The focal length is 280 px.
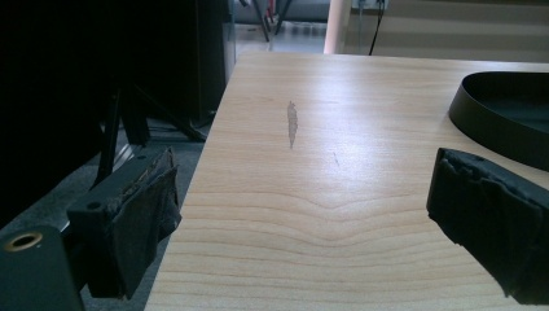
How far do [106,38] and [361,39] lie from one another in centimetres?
113.9

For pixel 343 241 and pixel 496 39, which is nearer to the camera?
pixel 343 241

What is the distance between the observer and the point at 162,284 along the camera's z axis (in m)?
0.134

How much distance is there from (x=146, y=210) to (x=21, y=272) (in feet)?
0.091

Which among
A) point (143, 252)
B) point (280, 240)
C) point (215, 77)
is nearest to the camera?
point (143, 252)

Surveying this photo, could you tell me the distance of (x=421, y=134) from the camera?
0.860 feet

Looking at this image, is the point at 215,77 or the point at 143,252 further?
the point at 215,77

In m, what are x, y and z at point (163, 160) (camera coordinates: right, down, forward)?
(-0.034, 0.001, 0.086)

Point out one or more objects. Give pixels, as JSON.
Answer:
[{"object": "tray", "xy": [499, 113]}]

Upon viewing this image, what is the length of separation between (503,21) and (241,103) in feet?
5.506

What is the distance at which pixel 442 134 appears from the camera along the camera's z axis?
264 millimetres

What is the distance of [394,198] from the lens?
0.189 meters

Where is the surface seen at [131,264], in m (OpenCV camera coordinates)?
(-0.035, 0.027, 0.068)

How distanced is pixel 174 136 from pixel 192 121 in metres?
0.118

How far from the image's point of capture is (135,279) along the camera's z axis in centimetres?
7.0

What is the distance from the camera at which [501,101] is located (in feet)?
1.055

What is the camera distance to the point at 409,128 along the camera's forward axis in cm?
26.9

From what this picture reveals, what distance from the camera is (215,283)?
136 mm
